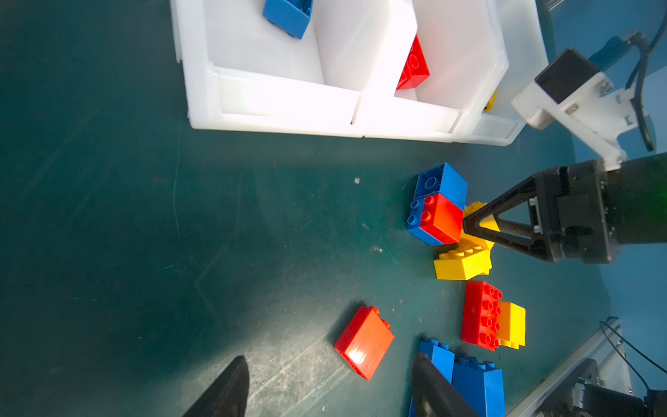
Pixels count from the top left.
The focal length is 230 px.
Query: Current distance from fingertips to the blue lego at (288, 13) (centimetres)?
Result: The blue lego at (288, 13) is 21.6 cm away.
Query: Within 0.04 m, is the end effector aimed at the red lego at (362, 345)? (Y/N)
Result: N
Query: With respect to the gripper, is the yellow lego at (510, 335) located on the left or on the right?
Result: Right!
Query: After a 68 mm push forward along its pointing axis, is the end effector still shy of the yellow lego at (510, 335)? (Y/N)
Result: Y
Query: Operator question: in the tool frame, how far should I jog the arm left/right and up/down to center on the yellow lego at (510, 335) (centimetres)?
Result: It's 19.5 cm to the right and 12.5 cm down.
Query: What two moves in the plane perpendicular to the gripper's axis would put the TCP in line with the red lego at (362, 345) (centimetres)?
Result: In the tool frame, pointing the fingers straight at the red lego at (362, 345) calls for a shift of 2.6 cm to the right and 7.0 cm down.
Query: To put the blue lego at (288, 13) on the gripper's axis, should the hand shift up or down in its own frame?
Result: To aim directly at the blue lego at (288, 13), the end effector must shift, in its own frame, up.
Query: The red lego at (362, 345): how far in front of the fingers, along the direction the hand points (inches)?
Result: Something like 2.2 in.
